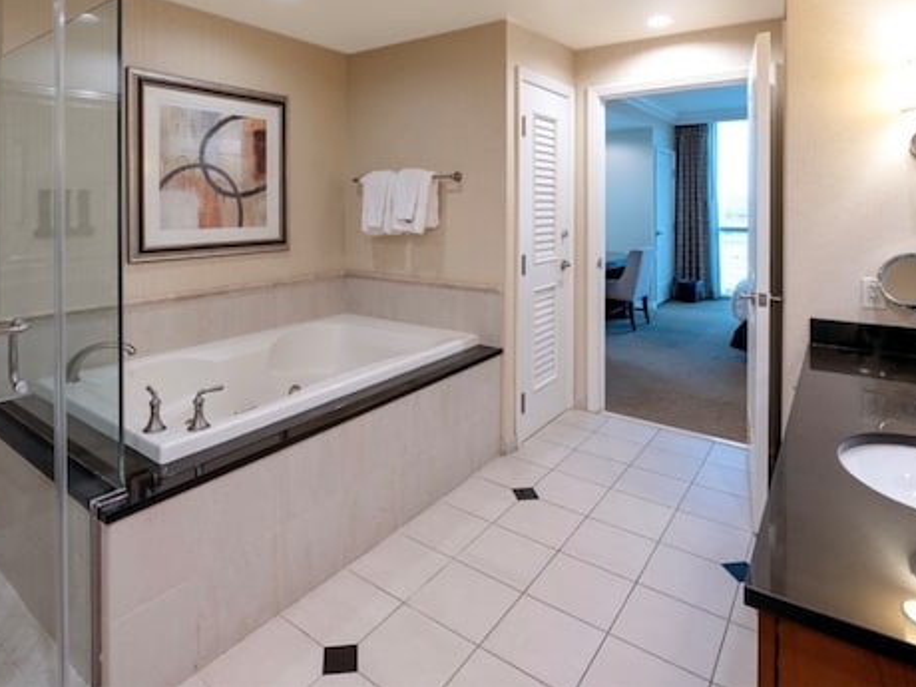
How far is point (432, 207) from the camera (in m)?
3.273
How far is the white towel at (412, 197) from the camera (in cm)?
326.1
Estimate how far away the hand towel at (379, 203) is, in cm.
340.2
